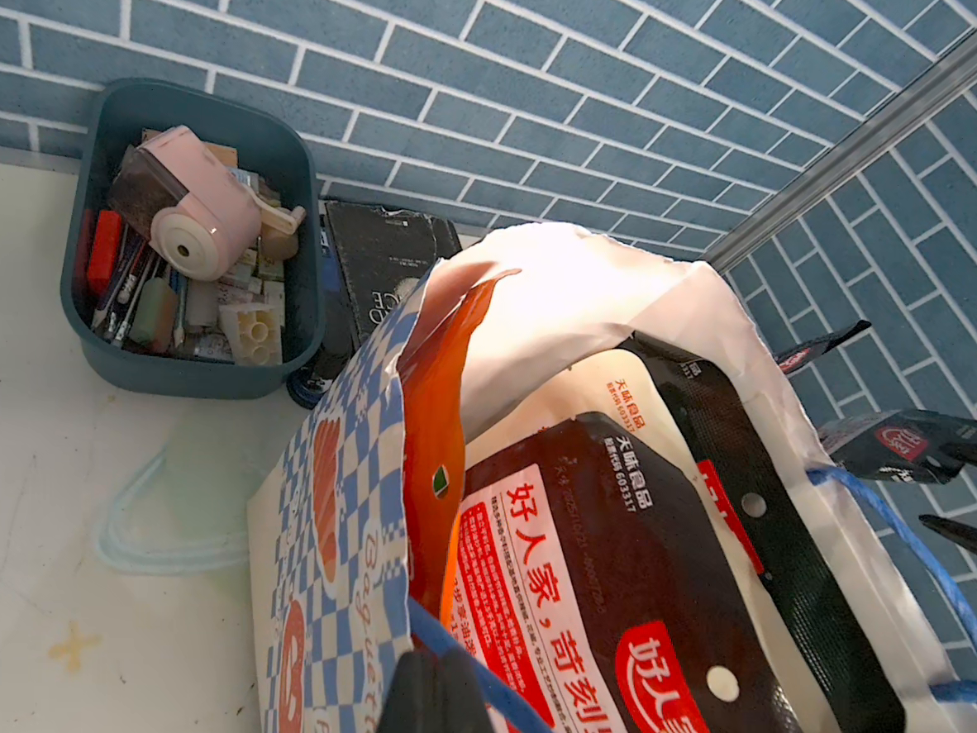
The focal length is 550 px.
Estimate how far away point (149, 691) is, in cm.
31.6
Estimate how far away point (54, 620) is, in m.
0.31
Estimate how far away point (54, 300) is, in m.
0.40
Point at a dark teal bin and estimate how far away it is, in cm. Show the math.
Location: (140, 103)
Edges: (177, 395), (224, 99)
Apparent size = sqrt((224 - 177)**2 + (395 - 99)**2) = 300 px
True size ~ 24.1 cm
Distance from the camera = focal length * true size / apparent size = 550 * 24.1 / 300 = 44.2 cm
